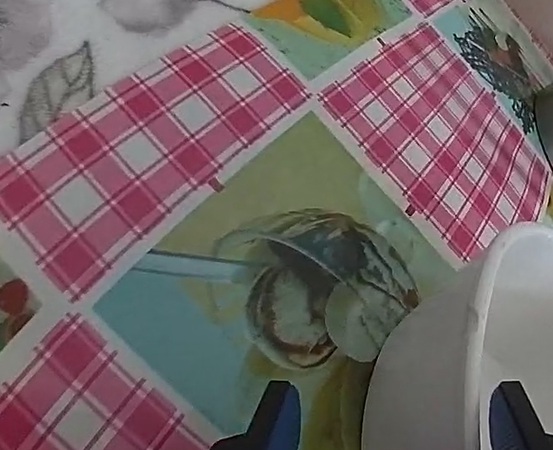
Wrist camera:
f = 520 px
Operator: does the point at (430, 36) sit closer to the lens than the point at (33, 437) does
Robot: No.
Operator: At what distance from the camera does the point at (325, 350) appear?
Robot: Roughly 0.165m.
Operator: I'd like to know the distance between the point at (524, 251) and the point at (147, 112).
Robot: Roughly 0.131m.
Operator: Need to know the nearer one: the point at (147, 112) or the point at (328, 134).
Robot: The point at (147, 112).
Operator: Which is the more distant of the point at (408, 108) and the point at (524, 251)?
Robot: The point at (408, 108).
